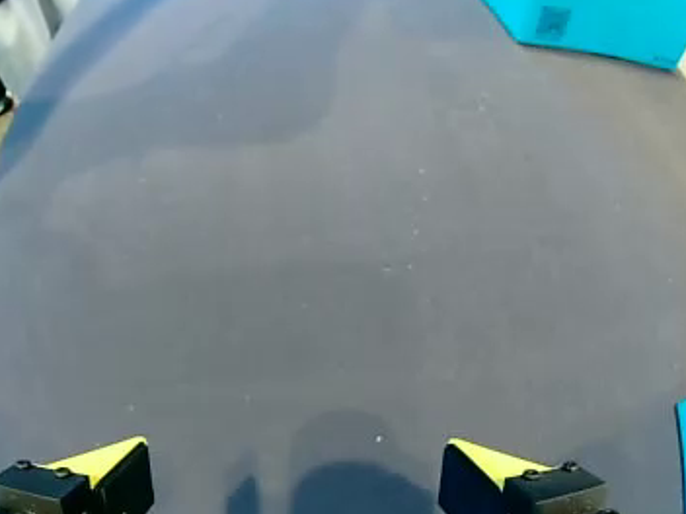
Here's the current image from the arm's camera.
The scene depth at the spot at pixel (x=519, y=425) is 9.1 in.
For the spot at pixel (x=201, y=477) versus the spot at pixel (x=538, y=65), closer to the camera is the spot at pixel (x=201, y=477).
The camera sees the spot at pixel (x=269, y=49) at a depth of 15.8 in.
